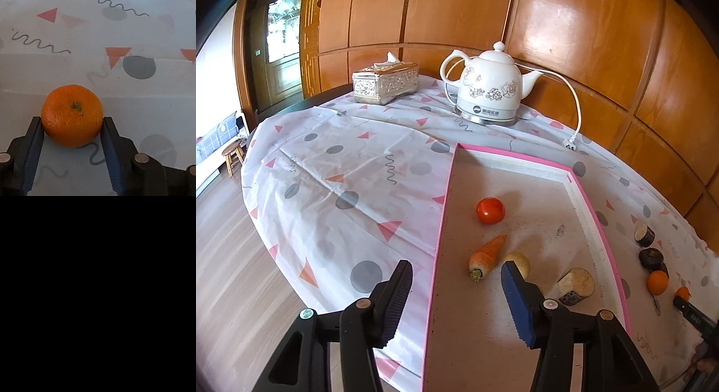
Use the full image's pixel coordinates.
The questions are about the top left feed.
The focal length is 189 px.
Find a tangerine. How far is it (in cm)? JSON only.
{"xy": [72, 114], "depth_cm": 10.1}
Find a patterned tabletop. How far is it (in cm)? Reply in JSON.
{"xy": [137, 29], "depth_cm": 19.6}
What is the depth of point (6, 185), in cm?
6.2
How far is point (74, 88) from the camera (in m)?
0.112
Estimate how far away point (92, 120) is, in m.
0.103
